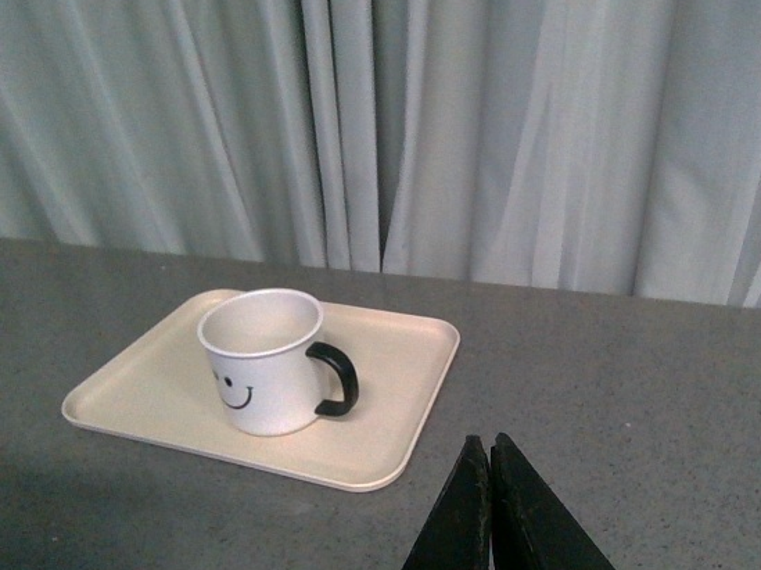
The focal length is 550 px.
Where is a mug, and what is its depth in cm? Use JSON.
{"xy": [259, 337], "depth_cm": 46.6}
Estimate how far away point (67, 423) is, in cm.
45.7
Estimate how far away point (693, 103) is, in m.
0.49
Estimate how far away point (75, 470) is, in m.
0.41
